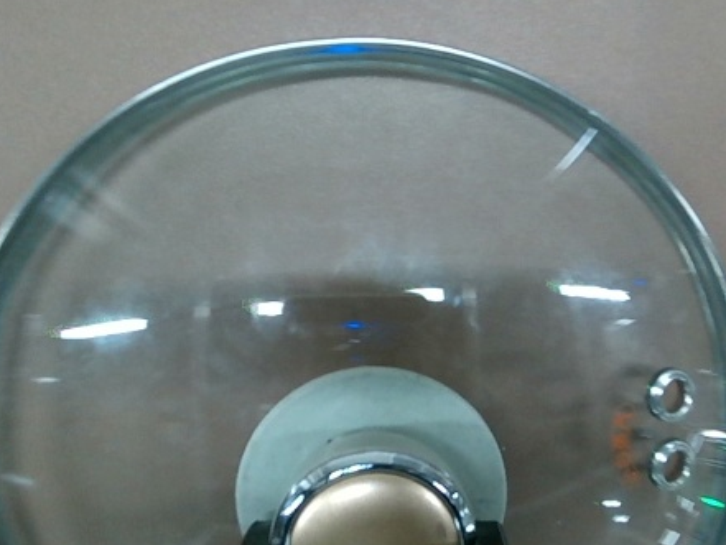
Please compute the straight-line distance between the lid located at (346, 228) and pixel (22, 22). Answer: Around 11.1 cm.
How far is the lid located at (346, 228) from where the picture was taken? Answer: Around 19.6 cm.
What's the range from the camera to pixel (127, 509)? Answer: Around 20.6 cm.
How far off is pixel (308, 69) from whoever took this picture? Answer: Around 19.3 cm.
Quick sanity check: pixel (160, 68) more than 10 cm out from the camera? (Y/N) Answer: Y.
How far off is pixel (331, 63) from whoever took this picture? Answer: Around 19.3 cm.
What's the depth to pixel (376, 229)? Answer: Around 19.6 cm.
